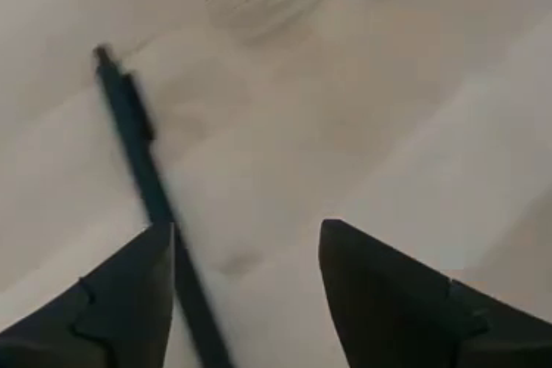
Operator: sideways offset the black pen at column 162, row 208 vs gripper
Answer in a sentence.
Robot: I need to move sideways to line up with the black pen at column 162, row 208, and the move is 0.026 m left.
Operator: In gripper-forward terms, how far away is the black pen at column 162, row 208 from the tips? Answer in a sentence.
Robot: Along the gripper's pointing direction, the black pen at column 162, row 208 lies ahead of the fingertips by 0.055 m.
